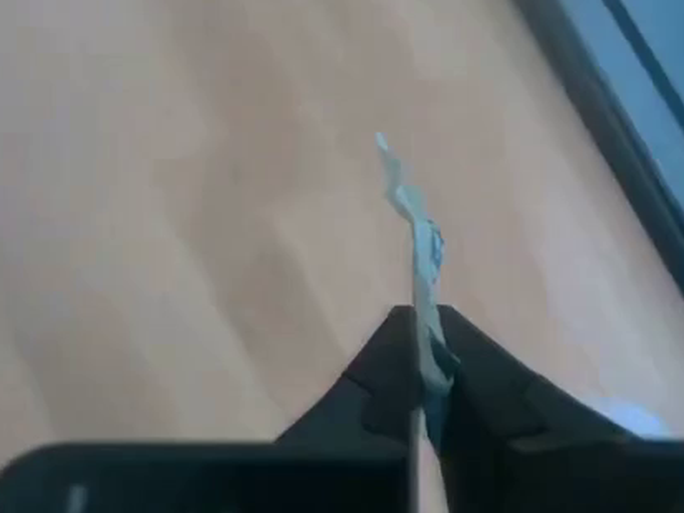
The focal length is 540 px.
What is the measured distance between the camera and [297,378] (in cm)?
29.3

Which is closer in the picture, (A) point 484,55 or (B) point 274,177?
(B) point 274,177

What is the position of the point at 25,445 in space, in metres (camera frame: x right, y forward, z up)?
(-0.146, 0.252, -0.087)

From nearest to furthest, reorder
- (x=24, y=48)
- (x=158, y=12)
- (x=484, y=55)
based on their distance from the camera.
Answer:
(x=24, y=48) → (x=158, y=12) → (x=484, y=55)

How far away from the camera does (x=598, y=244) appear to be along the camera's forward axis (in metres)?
0.368

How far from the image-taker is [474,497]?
0.228 ft

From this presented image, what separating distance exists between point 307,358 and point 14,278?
0.495 ft

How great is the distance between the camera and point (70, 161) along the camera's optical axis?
28.2 cm

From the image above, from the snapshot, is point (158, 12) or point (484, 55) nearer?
point (158, 12)

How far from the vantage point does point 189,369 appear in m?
0.279

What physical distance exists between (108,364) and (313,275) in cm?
11.4

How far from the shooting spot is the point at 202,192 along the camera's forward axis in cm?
29.9

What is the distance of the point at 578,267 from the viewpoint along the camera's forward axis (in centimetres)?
36.0

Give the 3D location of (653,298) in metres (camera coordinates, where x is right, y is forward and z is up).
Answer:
(0.219, 0.372, -0.030)

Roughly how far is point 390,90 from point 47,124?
0.655 feet

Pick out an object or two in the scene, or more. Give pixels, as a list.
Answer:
- pale packet [414,219]

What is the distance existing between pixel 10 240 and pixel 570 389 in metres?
0.329

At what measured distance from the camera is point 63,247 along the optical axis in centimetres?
27.3
